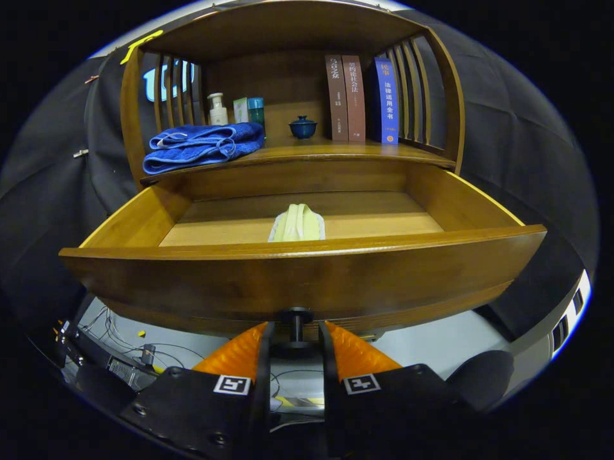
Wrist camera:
Input: In terms of distance to the camera, which is greater: the spot at pixel <234, 93> or the spot at pixel <459, 331>? Reply in plain English.
Output: The spot at pixel <459, 331> is the more distant one.
Input: Compute the depth of the small lidded pot seen at <304, 128> in camera coordinates. Reply in plain English.
Output: The depth is 17.3 inches.
Input: Is it the case that the open drawer seen at <300, 275> lies farther from the camera than the spot at pixel <418, 103>? Write 1 for yes and 0 for no.
Output: 0
Input: i need the depth for the blue towel seen at <200, 145>
Reply in plain English.
Output: The depth is 10.1 inches.
Input: Which is the more faraway one, the spot at pixel <174, 200> or the worktop seen at <325, 151>? Reply in plain English.
Output: It's the spot at pixel <174, 200>.
Input: Estimate the true distance between the blue towel seen at <200, 145> and the small lidded pot seen at <304, 128>. Reply in plain English.
Output: Roughly 10.6 inches.
Input: Which has more distance from the camera: the spot at pixel <416, 223> or the spot at pixel <227, 172>? Reply in plain English.
Output: The spot at pixel <227, 172>.
Input: Is the spot at pixel <313, 382> at less than 50 inches from the camera? Write 1 for yes and 0 for no.
Output: 1
